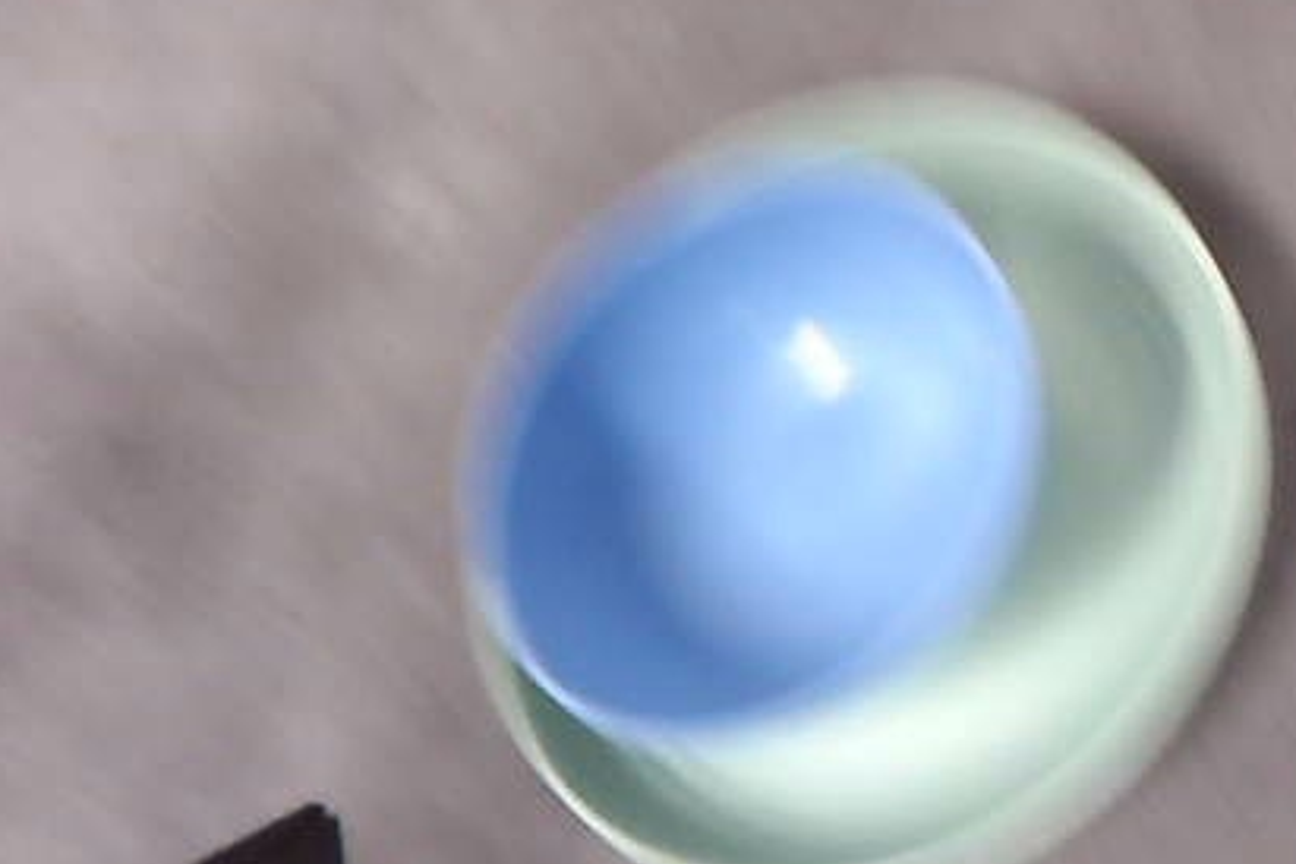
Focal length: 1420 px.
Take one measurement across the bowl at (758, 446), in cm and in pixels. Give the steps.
Real span ≈ 13.9 cm
Edge pixels: (481, 603), (1006, 288)
Span in pixels = √((1006 - 481)² + (603 - 288)²) = 612 px
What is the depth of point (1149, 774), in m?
0.31
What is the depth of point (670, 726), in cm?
31.1
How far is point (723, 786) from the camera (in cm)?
35.4
